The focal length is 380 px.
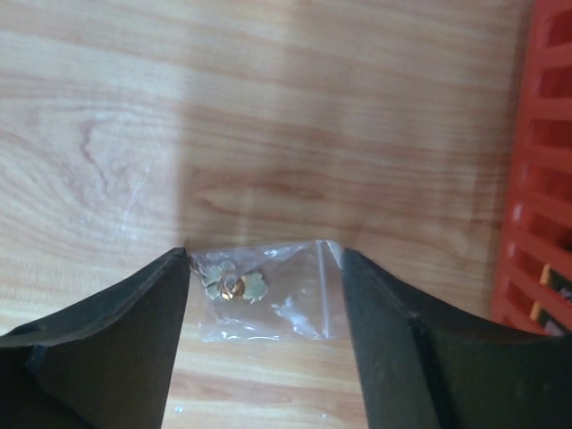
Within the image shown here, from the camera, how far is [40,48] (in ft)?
0.395

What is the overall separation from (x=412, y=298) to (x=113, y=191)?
0.356 ft

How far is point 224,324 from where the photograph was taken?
0.163 metres

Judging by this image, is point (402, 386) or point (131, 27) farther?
point (131, 27)

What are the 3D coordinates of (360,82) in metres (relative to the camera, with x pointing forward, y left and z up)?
(0.135, -0.026, 0.046)

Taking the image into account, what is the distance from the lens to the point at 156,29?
12.2 centimetres

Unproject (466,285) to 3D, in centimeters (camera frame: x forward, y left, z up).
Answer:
(16.8, -7.7, -3.0)

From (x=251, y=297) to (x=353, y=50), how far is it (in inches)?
4.01

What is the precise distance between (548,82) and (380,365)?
0.104 metres

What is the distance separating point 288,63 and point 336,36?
1.8 cm

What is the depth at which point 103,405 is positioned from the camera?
0.072 metres

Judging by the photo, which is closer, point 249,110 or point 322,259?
point 249,110

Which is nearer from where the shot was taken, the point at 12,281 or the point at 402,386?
the point at 402,386

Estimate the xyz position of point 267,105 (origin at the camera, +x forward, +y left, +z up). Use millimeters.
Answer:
(134, 7, 38)

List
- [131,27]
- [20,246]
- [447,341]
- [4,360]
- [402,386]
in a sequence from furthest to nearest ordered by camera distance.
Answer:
1. [20,246]
2. [131,27]
3. [402,386]
4. [447,341]
5. [4,360]

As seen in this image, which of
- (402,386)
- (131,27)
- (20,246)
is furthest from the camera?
(20,246)

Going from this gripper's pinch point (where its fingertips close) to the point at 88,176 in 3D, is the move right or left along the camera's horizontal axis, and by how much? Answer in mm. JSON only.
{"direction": "left", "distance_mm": 59}

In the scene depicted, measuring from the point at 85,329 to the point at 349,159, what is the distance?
0.104 meters

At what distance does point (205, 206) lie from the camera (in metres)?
0.144

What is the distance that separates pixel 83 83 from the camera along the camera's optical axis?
12.5 cm

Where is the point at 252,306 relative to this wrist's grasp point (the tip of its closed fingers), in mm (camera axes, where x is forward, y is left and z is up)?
(12, 1, -21)

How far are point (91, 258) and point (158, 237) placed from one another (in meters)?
0.028

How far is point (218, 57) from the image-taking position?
0.127m

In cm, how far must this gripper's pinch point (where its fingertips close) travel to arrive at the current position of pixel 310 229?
2.6

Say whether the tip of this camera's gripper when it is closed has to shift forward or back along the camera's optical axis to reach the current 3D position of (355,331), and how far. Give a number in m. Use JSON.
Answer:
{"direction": "back", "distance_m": 0.018}

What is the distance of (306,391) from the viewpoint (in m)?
0.180

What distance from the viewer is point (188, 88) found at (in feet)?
0.425
